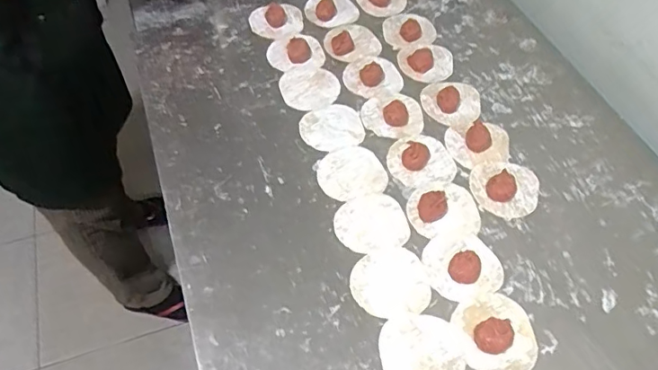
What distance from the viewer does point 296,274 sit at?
55.2cm

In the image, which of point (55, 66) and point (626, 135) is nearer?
point (626, 135)

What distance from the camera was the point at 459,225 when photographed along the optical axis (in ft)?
1.930

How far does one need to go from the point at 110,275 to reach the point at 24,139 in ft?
1.205

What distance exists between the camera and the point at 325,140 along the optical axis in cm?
66.1

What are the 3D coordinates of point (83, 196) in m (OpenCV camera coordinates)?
(-0.478, 0.022, 1.002)

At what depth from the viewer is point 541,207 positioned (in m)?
0.604

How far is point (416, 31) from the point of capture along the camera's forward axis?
0.771 meters

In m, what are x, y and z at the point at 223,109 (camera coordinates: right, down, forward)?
(-0.141, -0.102, 0.689)

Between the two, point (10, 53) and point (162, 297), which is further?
point (162, 297)

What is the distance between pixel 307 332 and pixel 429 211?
0.639 feet

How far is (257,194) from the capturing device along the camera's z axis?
0.613 m

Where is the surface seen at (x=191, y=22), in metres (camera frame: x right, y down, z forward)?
(-0.213, -0.253, 0.799)

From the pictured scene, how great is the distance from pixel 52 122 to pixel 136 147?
50.0 centimetres

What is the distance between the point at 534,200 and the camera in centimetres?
61.0

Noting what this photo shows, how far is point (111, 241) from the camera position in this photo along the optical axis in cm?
107.9

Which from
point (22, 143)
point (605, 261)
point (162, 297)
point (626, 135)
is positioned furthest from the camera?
point (162, 297)

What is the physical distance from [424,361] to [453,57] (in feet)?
1.478

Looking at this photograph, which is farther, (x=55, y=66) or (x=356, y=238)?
(x=55, y=66)

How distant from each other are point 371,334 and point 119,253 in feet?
2.522

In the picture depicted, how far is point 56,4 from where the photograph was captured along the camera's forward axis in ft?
2.385

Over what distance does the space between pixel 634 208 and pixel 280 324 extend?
0.433 metres

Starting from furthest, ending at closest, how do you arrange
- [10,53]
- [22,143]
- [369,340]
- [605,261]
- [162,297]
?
[162,297] > [22,143] > [10,53] > [605,261] > [369,340]
